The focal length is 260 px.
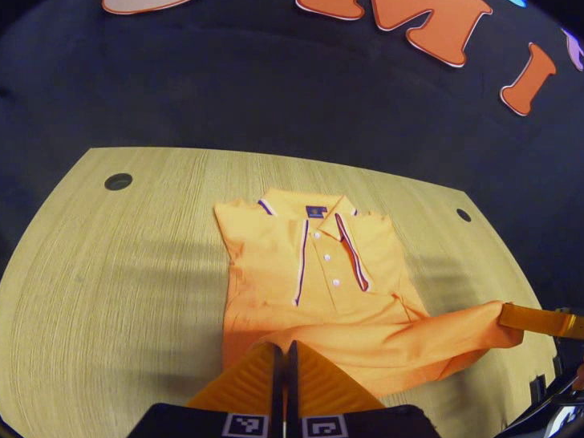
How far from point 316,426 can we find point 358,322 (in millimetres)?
267

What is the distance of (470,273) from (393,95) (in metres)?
0.465

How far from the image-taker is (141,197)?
0.402m

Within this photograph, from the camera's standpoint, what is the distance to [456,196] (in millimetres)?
711

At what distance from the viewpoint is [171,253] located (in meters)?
0.325

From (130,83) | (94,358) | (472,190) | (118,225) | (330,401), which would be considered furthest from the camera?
(472,190)

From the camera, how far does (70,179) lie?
0.398 meters

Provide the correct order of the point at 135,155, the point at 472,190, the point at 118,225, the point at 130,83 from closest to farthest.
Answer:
the point at 118,225
the point at 130,83
the point at 135,155
the point at 472,190

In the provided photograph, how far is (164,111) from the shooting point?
0.468m

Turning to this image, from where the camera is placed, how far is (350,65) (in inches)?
16.83

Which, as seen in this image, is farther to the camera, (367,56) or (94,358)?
(367,56)

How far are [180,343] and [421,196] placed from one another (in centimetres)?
66.1

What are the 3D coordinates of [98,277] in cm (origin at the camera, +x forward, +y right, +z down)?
(26.2, -25.8, 8.2)

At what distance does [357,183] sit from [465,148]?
0.377 metres

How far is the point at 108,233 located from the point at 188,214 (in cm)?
13.9

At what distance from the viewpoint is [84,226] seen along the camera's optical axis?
32.0cm

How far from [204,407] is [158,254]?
29.5 centimetres

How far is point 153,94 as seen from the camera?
42.8 centimetres

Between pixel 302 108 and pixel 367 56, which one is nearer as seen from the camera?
pixel 367 56

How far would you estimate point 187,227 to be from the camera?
0.372m

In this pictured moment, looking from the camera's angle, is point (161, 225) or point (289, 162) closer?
point (161, 225)

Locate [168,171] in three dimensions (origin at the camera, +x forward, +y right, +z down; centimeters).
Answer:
(47.8, -25.3, -11.6)

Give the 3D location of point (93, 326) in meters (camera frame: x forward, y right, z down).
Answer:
(0.208, -0.234, 0.138)
